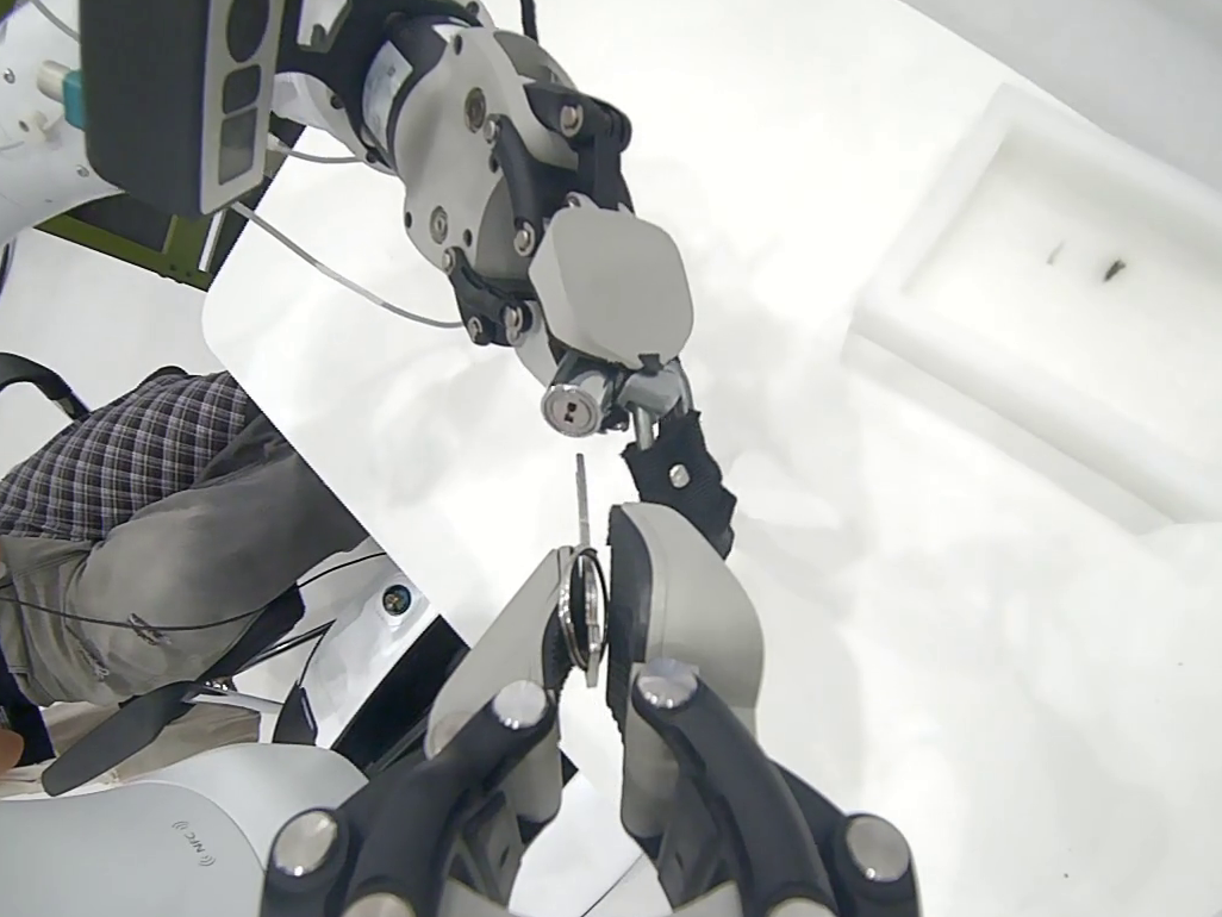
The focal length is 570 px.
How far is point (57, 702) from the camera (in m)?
0.756
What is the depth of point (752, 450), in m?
0.436
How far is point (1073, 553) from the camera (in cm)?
37.1
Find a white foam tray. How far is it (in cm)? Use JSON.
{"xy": [1002, 411], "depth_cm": 37.5}
